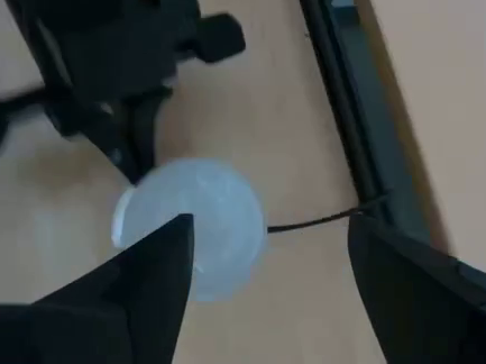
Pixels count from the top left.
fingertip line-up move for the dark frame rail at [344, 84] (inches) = 3.2 to the right / 0.3 up
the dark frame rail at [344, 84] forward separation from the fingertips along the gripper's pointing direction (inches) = 8.5
